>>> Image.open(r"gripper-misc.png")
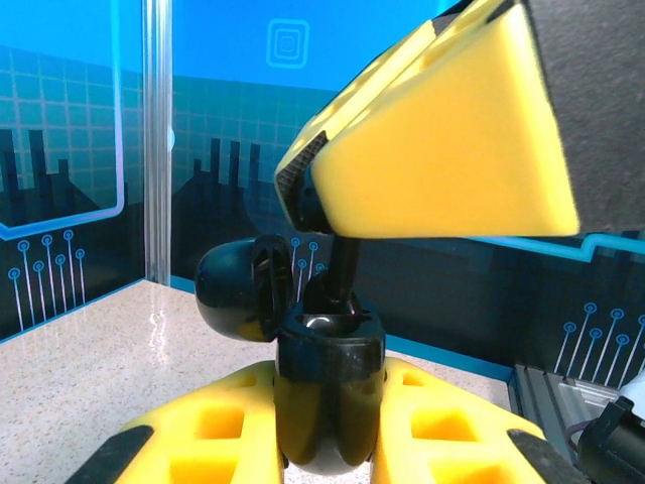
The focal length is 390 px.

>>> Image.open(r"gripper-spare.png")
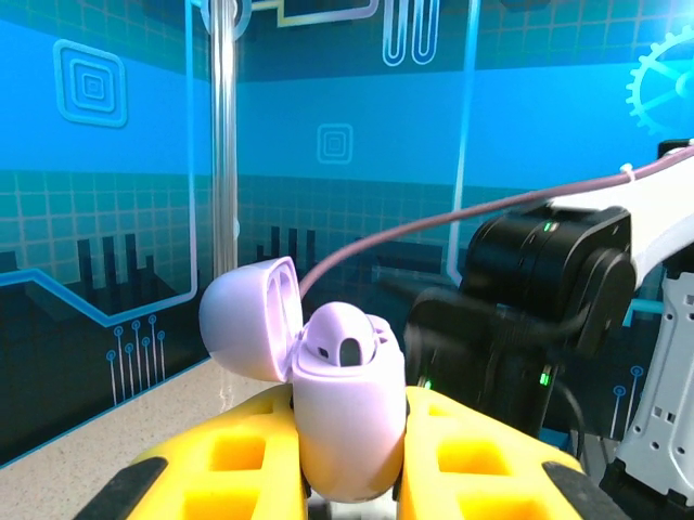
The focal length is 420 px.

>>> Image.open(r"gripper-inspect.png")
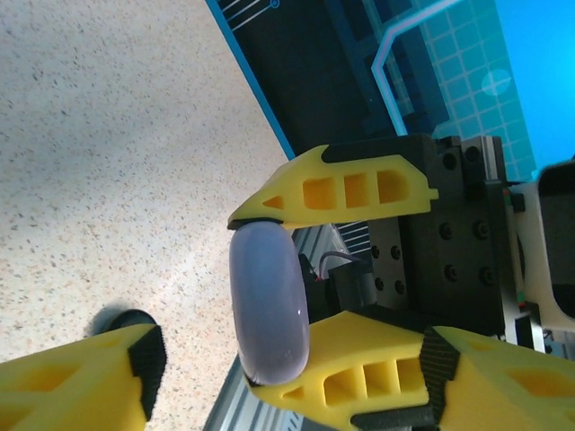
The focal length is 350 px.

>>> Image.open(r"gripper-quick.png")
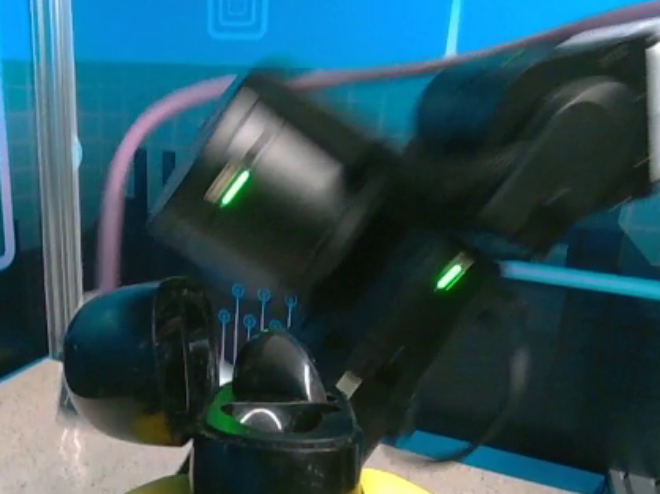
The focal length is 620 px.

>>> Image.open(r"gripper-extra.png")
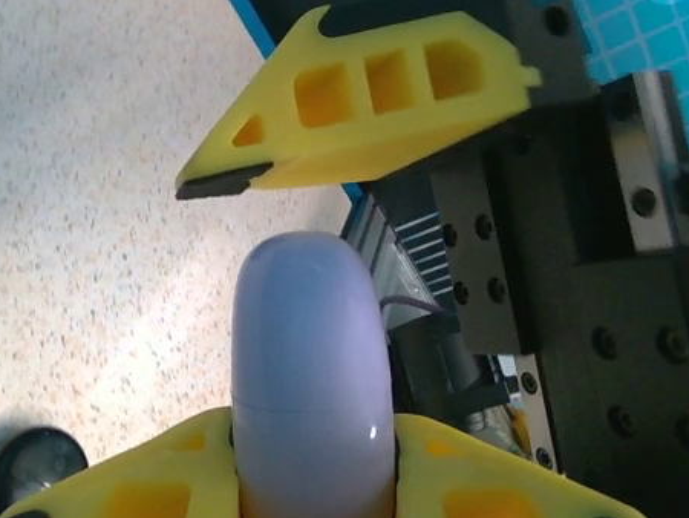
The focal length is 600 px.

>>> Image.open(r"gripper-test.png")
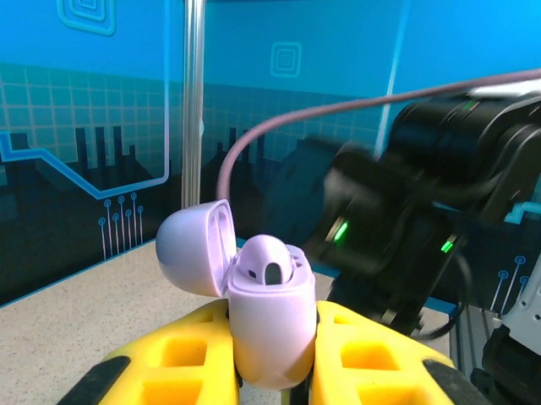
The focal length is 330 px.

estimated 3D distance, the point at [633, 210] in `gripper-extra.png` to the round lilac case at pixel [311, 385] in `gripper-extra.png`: 88 mm
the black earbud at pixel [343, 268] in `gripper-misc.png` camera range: 78 mm
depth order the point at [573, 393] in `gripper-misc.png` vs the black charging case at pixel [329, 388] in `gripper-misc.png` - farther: The point at [573, 393] in `gripper-misc.png`
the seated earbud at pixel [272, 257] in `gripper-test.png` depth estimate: 70 mm
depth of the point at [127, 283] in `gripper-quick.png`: 840 mm
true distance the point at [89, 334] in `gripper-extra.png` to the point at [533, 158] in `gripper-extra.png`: 267 mm
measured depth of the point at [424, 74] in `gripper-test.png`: 644 mm
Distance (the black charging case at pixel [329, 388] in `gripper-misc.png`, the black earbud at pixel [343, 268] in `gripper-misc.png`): 23 mm
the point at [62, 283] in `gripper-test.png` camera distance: 646 mm
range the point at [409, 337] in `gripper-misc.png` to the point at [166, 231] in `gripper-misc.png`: 537 mm
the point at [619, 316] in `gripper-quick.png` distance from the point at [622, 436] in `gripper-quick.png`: 135 mm
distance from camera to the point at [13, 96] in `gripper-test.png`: 542 mm
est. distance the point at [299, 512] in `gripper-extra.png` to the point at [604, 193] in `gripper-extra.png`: 102 mm
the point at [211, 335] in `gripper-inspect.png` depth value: 359 mm
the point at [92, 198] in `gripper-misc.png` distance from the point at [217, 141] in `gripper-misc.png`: 243 mm
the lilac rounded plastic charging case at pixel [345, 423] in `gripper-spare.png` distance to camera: 67 mm
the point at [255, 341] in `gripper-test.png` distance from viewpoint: 68 mm
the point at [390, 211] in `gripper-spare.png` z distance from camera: 796 mm
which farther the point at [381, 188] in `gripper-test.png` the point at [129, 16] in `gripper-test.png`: The point at [129, 16] in `gripper-test.png`
